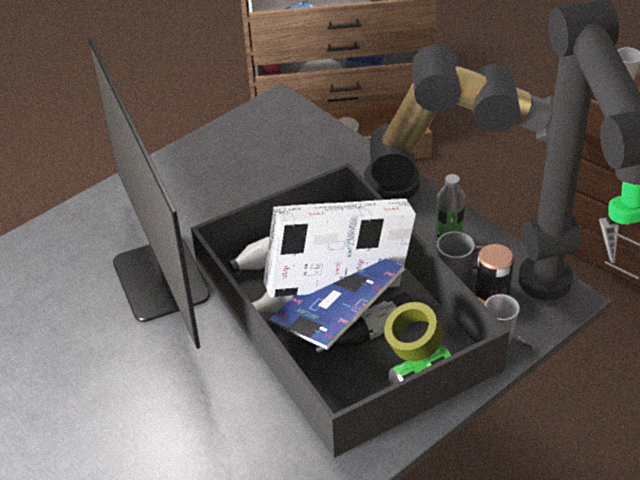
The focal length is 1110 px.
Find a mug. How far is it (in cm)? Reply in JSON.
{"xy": [458, 254], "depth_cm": 242.7}
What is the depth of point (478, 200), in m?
3.889
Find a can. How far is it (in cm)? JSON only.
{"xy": [494, 271], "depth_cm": 229.0}
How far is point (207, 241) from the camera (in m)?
2.428
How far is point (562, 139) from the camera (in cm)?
208.2
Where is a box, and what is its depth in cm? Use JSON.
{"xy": [333, 242], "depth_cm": 220.3}
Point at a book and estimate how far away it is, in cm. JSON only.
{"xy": [336, 304], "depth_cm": 221.3}
